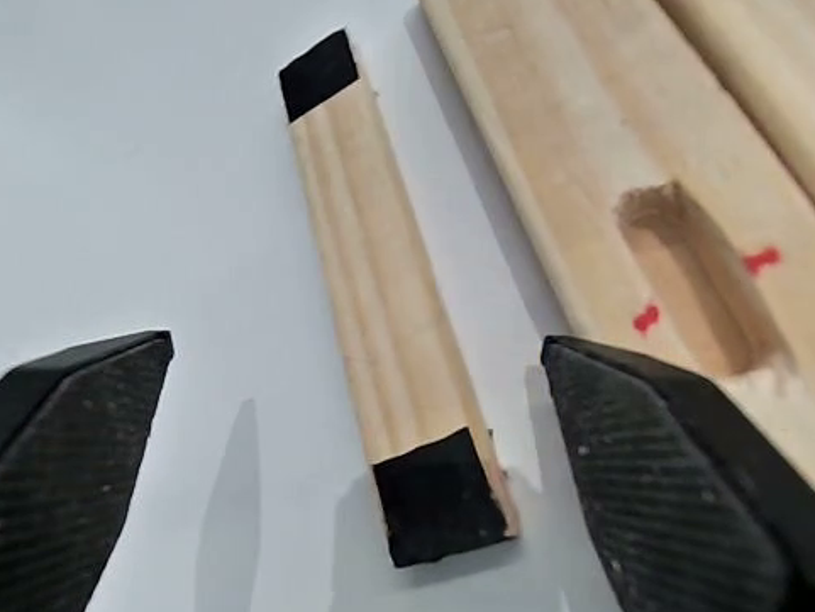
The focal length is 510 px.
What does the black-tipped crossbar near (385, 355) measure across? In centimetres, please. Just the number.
2.7
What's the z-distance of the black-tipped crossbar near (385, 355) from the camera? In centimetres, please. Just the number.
12.5
